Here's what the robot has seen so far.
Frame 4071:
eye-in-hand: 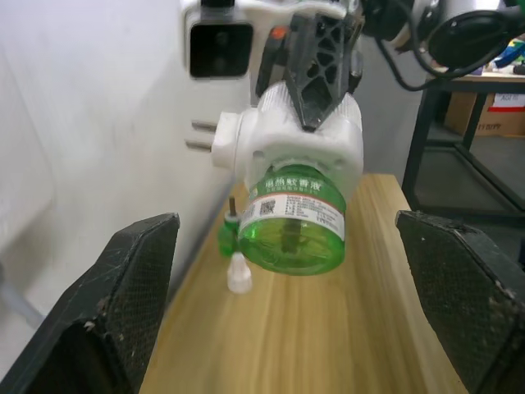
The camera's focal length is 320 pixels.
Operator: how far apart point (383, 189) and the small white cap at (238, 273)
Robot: 0.272 m.
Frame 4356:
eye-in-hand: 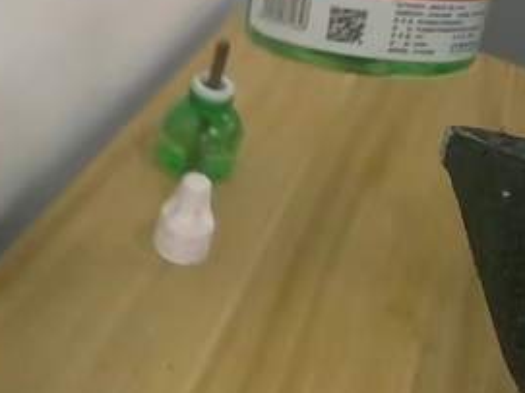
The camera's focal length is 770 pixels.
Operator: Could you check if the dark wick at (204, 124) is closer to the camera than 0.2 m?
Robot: No.
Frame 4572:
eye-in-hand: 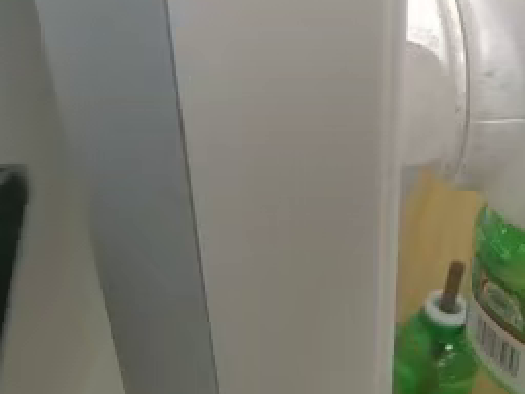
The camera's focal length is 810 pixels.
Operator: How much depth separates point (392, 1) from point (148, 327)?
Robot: 0.022 m.
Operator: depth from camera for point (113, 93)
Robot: 0.082 m.
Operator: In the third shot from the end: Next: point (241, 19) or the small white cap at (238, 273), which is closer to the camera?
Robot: Point (241, 19).
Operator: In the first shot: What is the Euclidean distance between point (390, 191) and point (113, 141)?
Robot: 0.372 m.
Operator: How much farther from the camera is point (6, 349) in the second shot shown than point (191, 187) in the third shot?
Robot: 0.195 m.
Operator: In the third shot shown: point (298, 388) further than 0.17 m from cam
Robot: No.
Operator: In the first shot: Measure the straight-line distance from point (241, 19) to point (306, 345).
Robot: 0.244 m.
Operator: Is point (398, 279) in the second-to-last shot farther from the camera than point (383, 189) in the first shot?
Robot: No.
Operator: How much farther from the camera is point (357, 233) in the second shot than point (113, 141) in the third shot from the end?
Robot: 0.123 m.
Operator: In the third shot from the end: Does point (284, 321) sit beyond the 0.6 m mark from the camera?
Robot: No.
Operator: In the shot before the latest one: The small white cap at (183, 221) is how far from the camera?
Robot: 0.325 m.
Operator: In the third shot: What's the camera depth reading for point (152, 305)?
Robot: 0.100 m.
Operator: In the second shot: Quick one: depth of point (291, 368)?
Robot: 0.310 m.
